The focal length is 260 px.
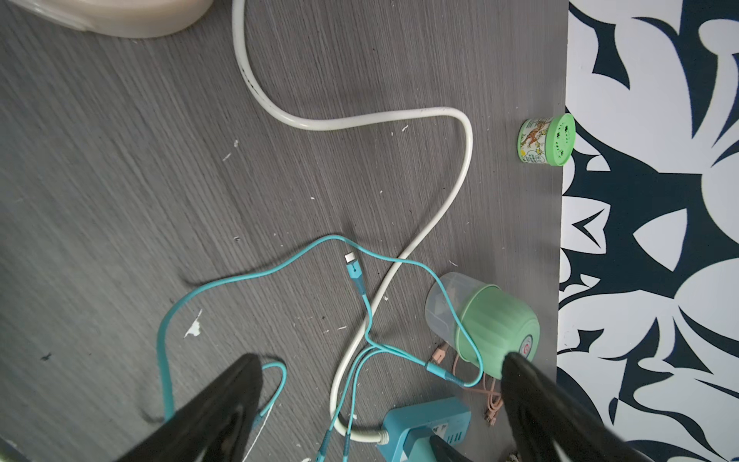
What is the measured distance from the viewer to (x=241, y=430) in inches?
3.30

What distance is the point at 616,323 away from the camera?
22.88 inches

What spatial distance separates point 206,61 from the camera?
16.3 centimetres

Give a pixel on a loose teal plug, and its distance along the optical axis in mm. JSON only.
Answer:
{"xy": [351, 260], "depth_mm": 214}

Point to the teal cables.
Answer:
(247, 275)

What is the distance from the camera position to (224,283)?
0.193m

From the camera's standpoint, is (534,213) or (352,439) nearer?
(352,439)

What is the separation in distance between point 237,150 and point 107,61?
0.073 meters

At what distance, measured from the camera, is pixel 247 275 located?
19.9 cm

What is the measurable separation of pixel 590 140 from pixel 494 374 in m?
0.449

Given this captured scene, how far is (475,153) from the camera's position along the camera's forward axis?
0.336 meters

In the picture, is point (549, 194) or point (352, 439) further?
point (549, 194)

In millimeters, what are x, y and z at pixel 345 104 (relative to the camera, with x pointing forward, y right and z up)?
(221, -27, 94)

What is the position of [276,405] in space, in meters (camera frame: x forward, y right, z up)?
(0.237, -0.092, -0.158)

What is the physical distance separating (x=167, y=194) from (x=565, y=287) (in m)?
0.779

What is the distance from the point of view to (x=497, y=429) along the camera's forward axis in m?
0.543

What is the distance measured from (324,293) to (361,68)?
19.2 cm

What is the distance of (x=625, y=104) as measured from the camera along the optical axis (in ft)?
1.381

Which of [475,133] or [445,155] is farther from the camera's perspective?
[475,133]
